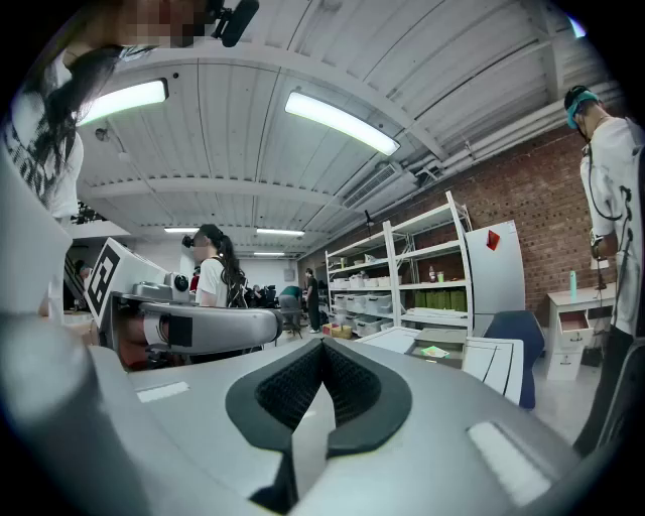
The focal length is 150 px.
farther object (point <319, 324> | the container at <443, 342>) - point <319, 324>
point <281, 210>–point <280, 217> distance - 0.4 meters
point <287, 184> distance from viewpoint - 2.5 meters
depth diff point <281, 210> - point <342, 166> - 1.2 meters
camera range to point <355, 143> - 1.7 meters
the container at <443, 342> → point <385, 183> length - 2.3 meters
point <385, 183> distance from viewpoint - 2.2 meters
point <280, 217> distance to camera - 3.7 meters
